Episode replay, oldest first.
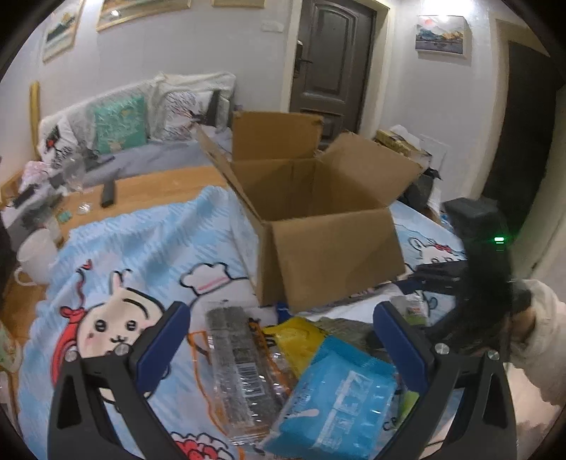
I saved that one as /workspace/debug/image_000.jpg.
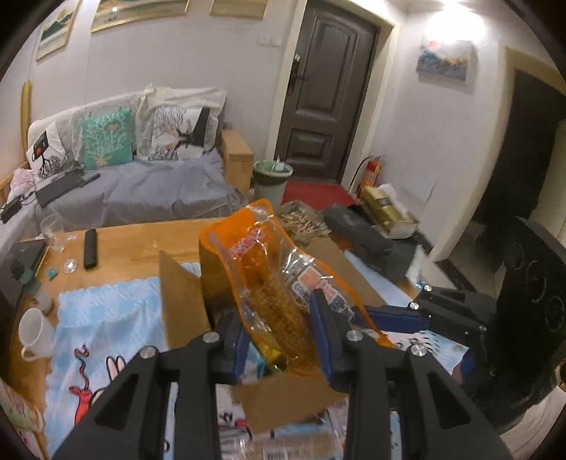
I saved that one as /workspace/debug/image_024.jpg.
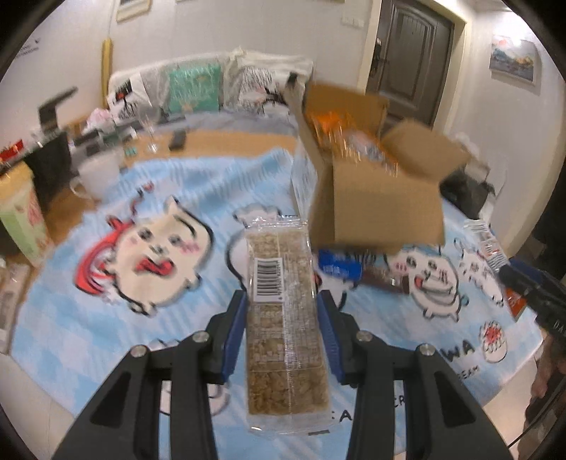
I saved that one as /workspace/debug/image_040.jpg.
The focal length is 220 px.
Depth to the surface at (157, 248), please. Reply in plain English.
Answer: I'd say 224 mm.
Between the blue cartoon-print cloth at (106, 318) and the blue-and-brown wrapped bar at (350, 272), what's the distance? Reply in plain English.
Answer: Roughly 255 mm in a straight line.
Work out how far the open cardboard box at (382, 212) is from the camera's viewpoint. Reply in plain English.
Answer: Approximately 173 mm.
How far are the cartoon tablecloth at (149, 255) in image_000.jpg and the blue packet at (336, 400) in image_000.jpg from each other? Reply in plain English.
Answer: approx 268 mm
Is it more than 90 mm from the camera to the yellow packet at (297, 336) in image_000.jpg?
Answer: Yes
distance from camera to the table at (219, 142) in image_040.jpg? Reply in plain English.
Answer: Maybe 509 mm.
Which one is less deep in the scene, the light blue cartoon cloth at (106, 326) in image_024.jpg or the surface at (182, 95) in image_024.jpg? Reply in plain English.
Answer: The light blue cartoon cloth at (106, 326) in image_024.jpg is closer to the camera.
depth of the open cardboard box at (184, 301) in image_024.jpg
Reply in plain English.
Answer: I'd estimate 204 mm.
